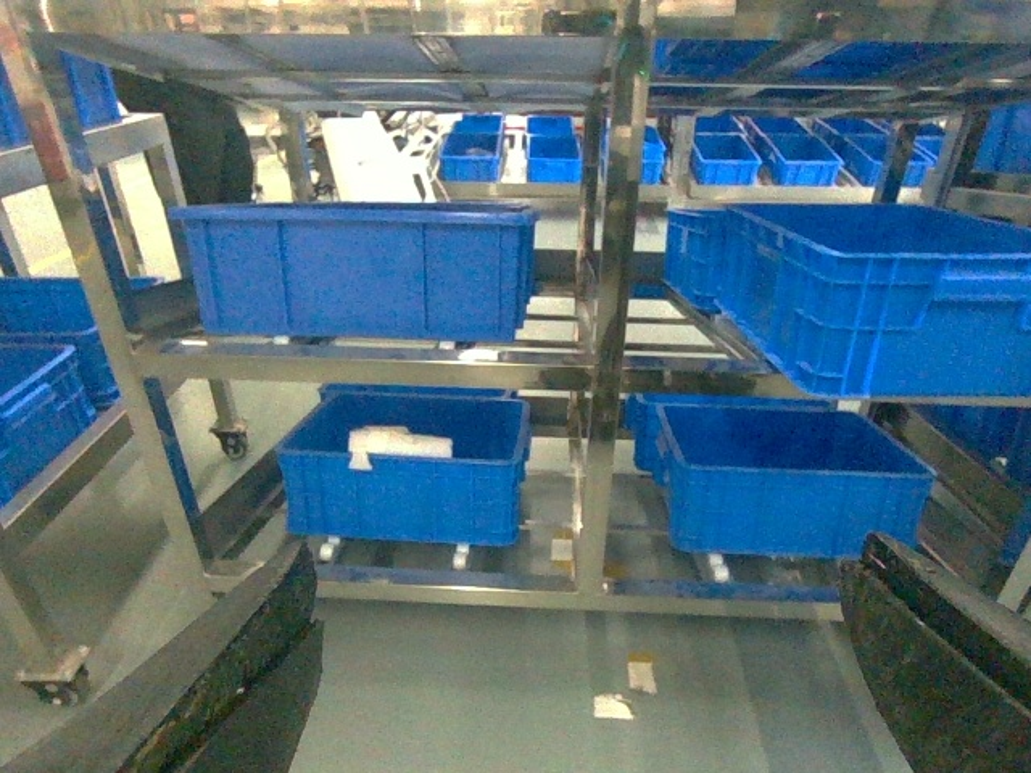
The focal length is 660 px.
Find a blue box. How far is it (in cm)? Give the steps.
Position in the image: (456, 500)
Opposite edges: (278, 462), (525, 473)
Apparent span = √((525 - 278)² + (473 - 462)²) = 247 px
Real span ≈ 41.8 cm
Depth = focal length × real span / apparent span = 660 × 41.8 / 247 = 111.7 cm
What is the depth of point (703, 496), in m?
1.093
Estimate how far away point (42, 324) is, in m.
1.494
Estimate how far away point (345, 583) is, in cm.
106.9
